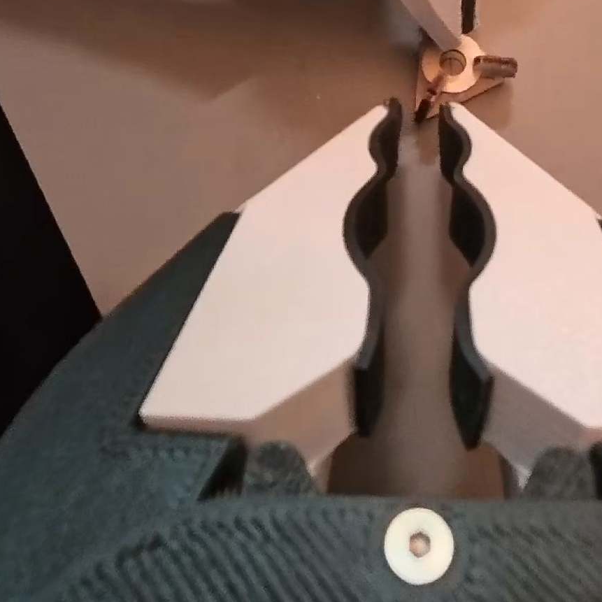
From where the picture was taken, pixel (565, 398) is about 6.6 cm away.
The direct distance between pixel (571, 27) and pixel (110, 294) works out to 16.2 cm.
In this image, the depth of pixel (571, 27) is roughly 14.4 cm.
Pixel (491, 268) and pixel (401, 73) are 10.0 cm apart.
